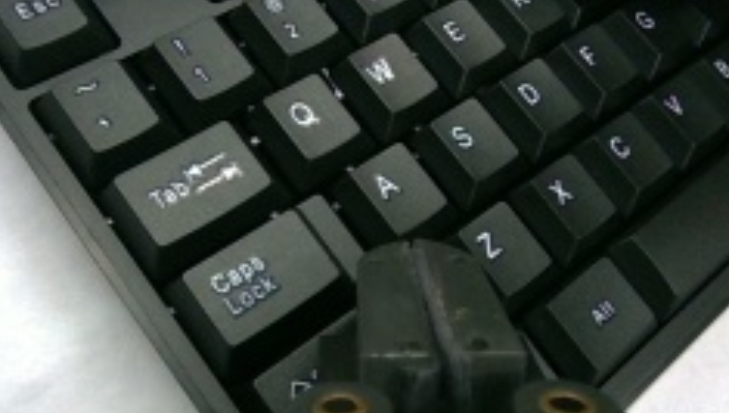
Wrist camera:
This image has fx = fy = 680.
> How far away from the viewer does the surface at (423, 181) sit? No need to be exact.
Its depth is about 0.12m.
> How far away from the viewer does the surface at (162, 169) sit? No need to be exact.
Its depth is about 0.11m.
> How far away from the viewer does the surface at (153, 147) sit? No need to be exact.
Its depth is about 0.11m.
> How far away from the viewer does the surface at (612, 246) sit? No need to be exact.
Its depth is about 0.13m.
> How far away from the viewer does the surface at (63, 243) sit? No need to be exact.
Its depth is about 0.12m.
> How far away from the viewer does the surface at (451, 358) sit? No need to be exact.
Its depth is about 0.07m.
